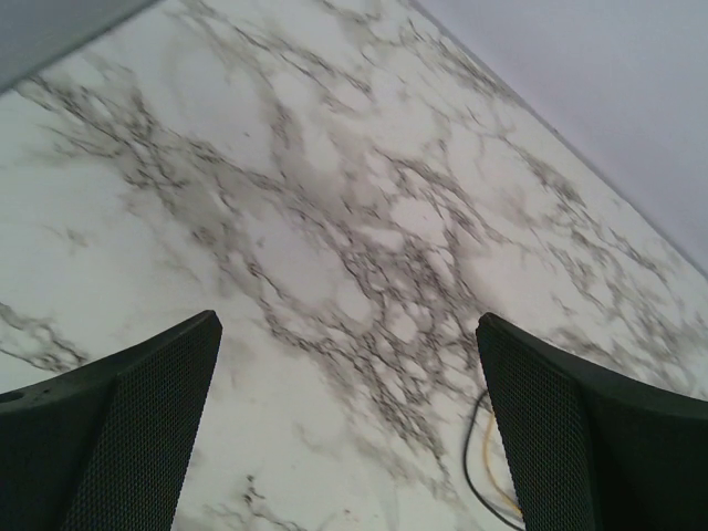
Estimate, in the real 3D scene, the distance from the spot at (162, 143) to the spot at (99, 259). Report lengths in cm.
9.0 cm.
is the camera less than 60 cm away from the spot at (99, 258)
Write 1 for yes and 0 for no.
1
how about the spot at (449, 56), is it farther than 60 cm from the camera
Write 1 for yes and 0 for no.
0
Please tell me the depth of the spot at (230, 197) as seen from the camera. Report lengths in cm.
29.5 cm.
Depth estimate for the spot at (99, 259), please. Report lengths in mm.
245 mm.
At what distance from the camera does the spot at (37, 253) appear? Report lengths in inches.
9.1 in.
